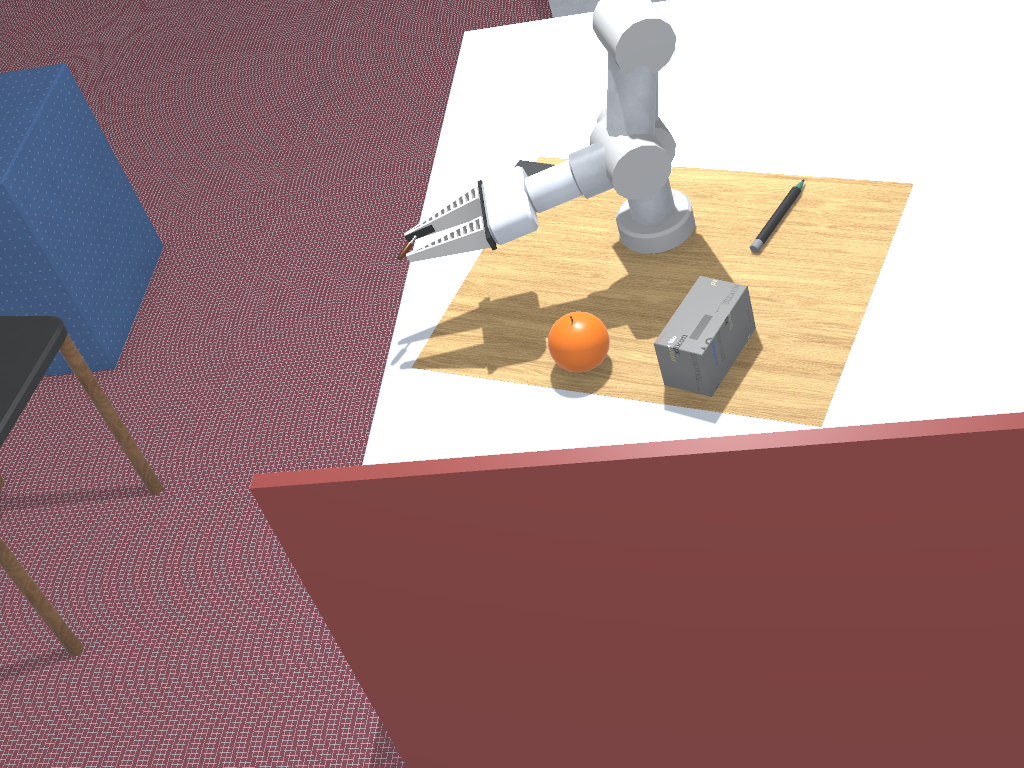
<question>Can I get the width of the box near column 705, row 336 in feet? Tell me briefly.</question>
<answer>Maybe 0.3 feet.</answer>
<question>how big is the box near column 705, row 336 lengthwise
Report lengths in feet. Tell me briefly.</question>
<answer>close to 0.5 feet</answer>
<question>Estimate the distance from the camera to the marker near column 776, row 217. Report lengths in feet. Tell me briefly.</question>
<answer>It's about 6.7 feet away.</answer>
